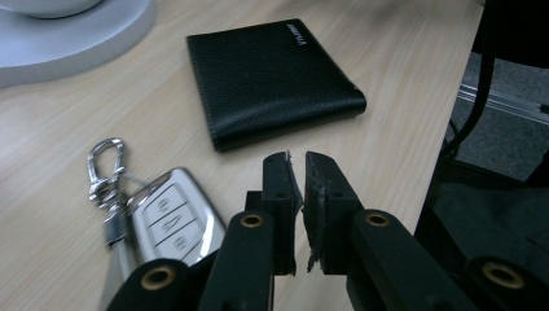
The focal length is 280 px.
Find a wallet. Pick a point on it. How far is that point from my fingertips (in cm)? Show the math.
Where the fingertips would meet: pixel (300, 171), depth ≈ 11.2 cm
Wallet: pixel (272, 78), depth ≈ 19.0 cm
Ahead = object depth - fingertip depth = 19.0 - 11.2 = 7.8 cm
Right of the fingertips ≈ -1.1 cm
Down from the fingertips ≈ -5.8 cm
Total distance = √(ahead² + right² + down²) = √(7.8² + (-1.1)² + (-5.8)²) = 9.8 cm
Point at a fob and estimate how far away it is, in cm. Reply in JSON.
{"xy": [165, 217], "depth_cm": 13.3}
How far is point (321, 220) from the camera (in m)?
0.073
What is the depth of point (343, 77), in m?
0.191
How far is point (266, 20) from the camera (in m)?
0.265
